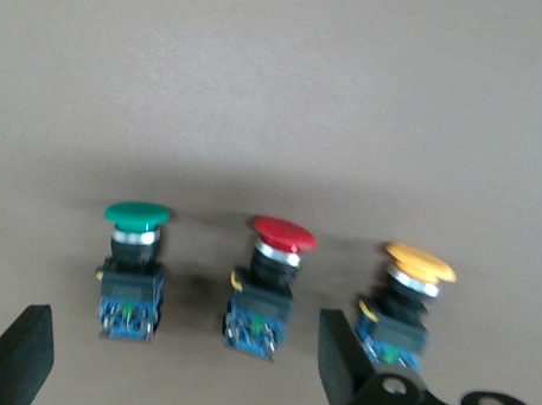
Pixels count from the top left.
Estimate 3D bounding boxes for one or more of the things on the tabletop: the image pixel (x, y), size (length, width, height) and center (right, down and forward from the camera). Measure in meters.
1. green push button switch: [127, 217]; [0.035, 0.014, 0.032]; [-0.080, 0.009, 0.275] m
2. red push button switch: [280, 235]; [0.037, 0.015, 0.030]; [0.007, 0.019, 0.285] m
3. yellow push button switch: [418, 264]; [0.038, 0.016, 0.026]; [0.089, 0.037, 0.296] m

